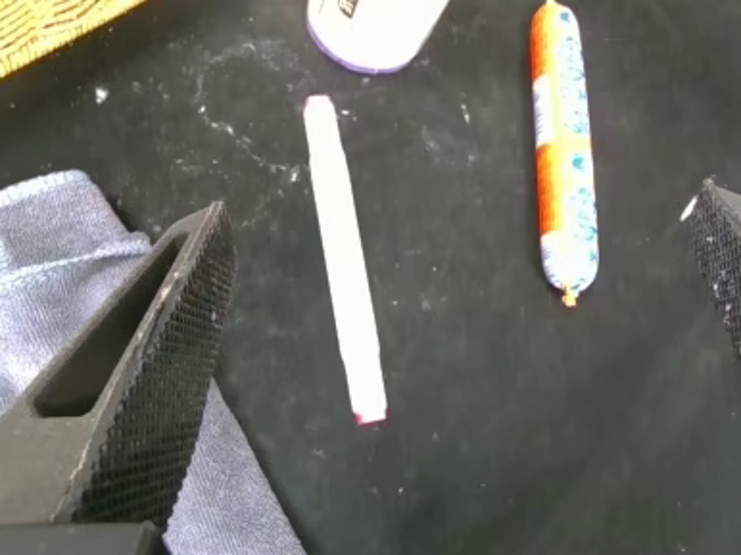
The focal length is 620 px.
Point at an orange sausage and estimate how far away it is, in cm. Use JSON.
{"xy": [563, 143], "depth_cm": 31.9}
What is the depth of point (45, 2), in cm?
24.9
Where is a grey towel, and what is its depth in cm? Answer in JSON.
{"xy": [2, 317], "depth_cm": 20.9}
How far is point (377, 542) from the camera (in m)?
0.25
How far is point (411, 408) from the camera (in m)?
0.28
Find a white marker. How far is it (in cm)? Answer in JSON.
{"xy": [338, 258], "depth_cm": 28.0}
